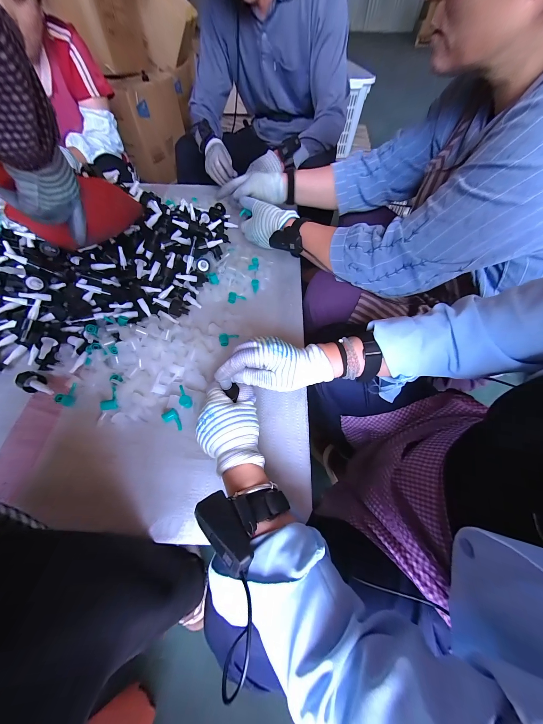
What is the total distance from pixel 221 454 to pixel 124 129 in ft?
5.319

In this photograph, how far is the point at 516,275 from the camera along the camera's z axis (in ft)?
1.266

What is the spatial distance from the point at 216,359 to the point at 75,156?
3.145ft

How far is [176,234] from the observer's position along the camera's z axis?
53.3cm

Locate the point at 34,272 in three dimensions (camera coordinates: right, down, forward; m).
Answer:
(-0.424, -0.160, 0.425)

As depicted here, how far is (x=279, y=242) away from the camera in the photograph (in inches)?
19.06

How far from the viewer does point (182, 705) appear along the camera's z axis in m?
0.511

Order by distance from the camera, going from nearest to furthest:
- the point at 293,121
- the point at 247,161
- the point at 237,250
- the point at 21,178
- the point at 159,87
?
the point at 21,178, the point at 237,250, the point at 293,121, the point at 247,161, the point at 159,87

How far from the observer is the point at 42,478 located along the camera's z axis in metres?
0.317

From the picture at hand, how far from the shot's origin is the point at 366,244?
1.316ft

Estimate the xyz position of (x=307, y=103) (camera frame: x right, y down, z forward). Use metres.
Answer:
(0.126, -0.893, 0.821)

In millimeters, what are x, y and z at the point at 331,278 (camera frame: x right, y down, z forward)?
(120, -168, 476)

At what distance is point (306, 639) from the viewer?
0.188m

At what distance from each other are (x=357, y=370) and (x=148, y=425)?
32.4cm

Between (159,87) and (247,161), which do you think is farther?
(159,87)

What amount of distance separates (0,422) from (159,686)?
2.142 ft

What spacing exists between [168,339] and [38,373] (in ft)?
0.702

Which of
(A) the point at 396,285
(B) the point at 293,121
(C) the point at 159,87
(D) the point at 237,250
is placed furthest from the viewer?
(C) the point at 159,87

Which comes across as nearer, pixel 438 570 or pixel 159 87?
pixel 438 570

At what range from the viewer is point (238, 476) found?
278 millimetres

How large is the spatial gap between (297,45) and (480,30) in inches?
27.41

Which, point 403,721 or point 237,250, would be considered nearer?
point 403,721

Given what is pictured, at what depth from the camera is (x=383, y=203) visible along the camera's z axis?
60.8 cm
